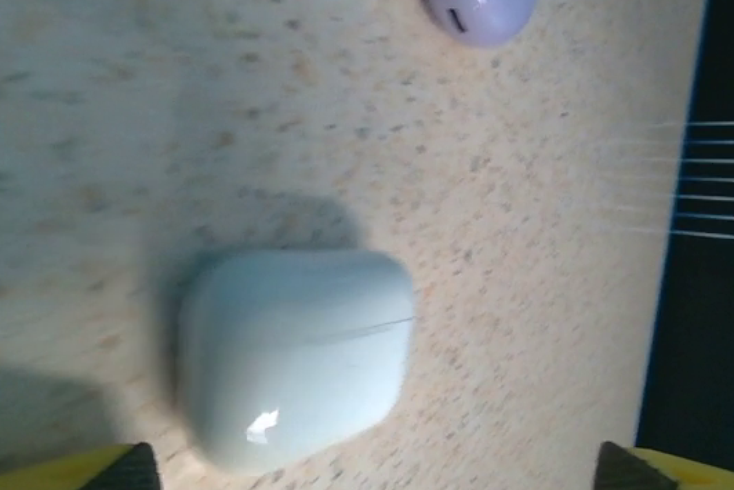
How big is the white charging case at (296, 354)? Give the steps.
True size ≈ 4.2 cm
Edges: (296, 251), (296, 460)
Size in the image = 460 − 251 = 209 px
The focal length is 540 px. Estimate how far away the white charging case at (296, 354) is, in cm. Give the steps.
Distance = focal length × true size / size in the image = 540 × 4.2 / 209 = 10.9 cm
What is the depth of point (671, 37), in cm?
39.4
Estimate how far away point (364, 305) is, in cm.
11.5
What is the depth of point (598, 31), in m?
0.266
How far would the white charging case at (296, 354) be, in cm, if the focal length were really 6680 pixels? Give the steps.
Distance = focal length × true size / size in the image = 6680 × 4.2 / 209 = 134.2 cm
